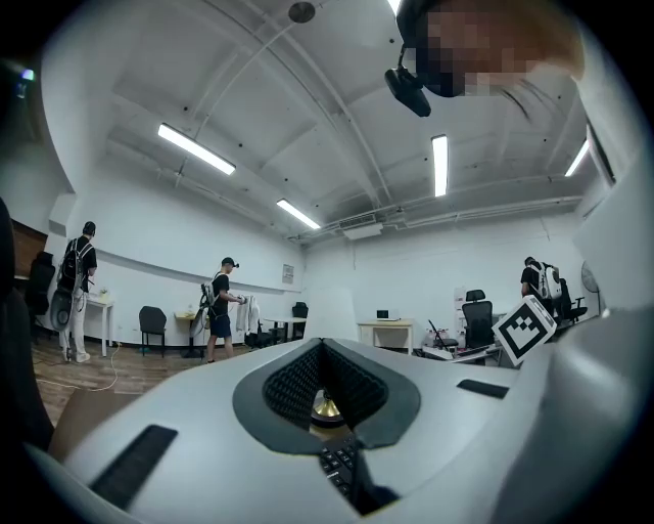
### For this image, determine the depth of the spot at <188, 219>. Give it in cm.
About 251.5 cm from the camera.

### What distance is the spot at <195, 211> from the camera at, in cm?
About 263.9 cm.

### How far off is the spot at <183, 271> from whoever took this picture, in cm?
The depth is 240.4 cm.

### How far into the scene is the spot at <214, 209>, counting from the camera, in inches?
Approximately 118.0 in.

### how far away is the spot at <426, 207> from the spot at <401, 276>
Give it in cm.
Looks like 198.1 cm.

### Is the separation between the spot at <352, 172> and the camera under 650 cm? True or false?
true

